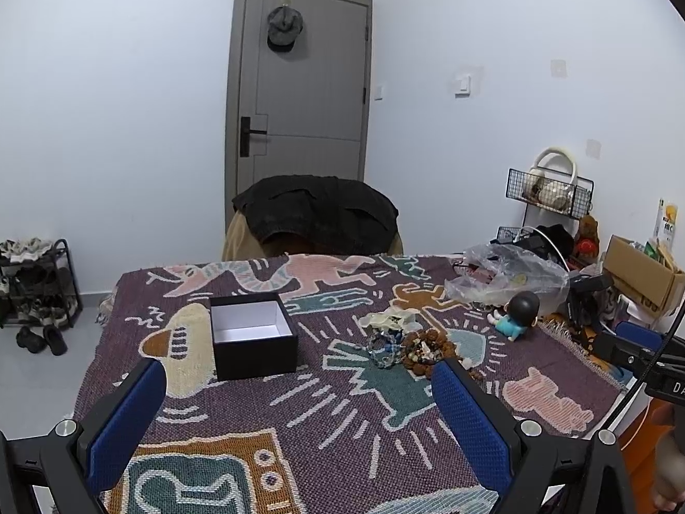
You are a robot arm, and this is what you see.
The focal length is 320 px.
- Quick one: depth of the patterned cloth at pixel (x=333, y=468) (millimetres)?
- About 265 mm from the camera.
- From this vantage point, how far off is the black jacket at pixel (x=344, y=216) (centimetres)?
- Around 90.3 cm.
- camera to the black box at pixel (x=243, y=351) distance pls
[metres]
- Roughly 0.365 m from the viewpoint.
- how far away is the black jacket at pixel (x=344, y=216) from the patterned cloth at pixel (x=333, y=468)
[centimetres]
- Estimated: 73.1 cm.
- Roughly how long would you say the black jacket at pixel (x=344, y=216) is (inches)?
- around 18.9 in
